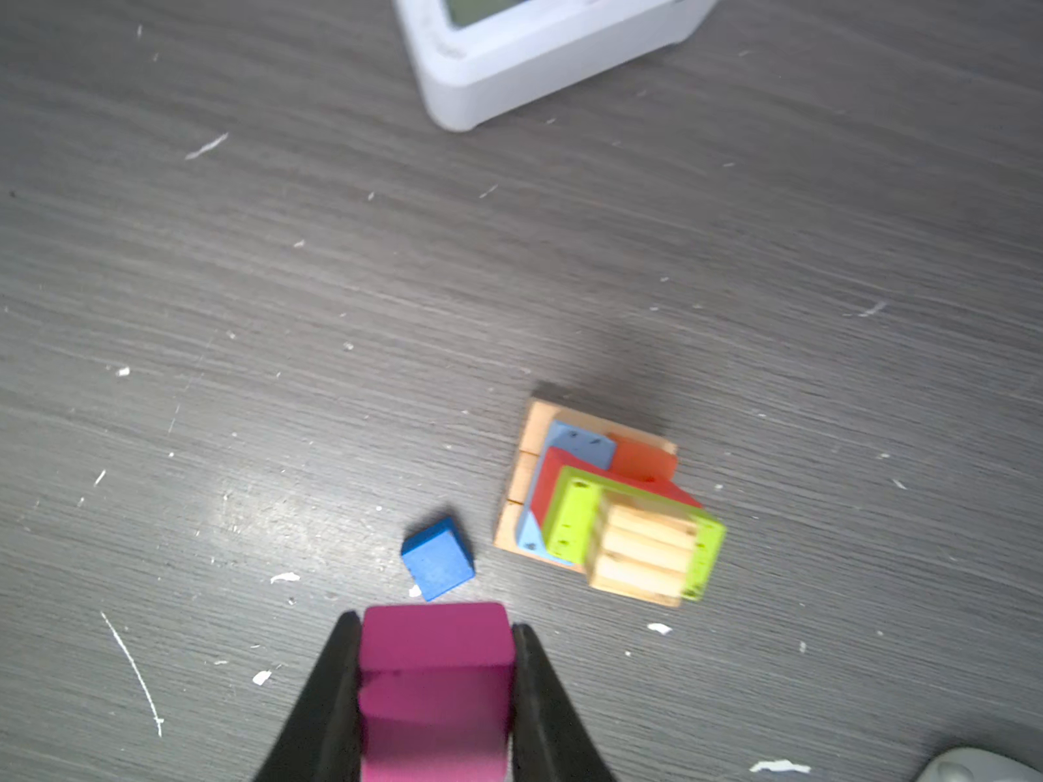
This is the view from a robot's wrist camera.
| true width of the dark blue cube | 0.030m. |
